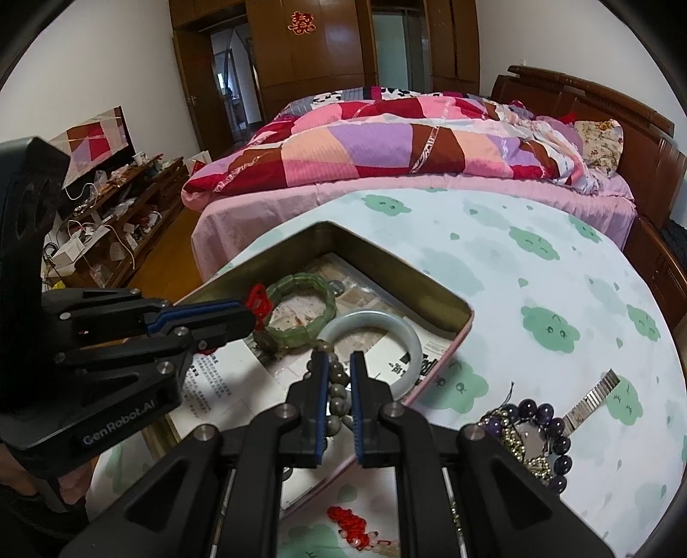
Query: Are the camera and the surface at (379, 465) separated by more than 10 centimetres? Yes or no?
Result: no
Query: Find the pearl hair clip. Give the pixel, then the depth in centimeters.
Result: I can't answer that: there isn't a pearl hair clip in the photo.
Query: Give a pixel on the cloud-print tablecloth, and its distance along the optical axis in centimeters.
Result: (536, 257), 22.4 centimetres
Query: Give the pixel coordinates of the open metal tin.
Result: (386, 275)
